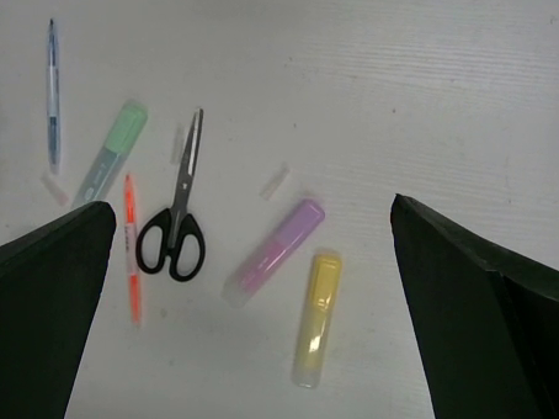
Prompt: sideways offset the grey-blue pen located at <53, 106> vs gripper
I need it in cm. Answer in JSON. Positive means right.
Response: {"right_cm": -19.8}

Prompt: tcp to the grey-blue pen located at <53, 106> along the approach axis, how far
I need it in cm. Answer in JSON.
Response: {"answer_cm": 24.5}

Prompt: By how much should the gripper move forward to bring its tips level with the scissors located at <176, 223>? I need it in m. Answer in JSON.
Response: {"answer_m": 0.150}

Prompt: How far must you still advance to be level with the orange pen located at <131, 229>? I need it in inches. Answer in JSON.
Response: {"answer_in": 5.8}

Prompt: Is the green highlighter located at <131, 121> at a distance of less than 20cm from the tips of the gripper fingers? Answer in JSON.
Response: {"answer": false}

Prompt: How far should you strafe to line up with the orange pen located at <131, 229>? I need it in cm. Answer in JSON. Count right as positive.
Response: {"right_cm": -12.0}

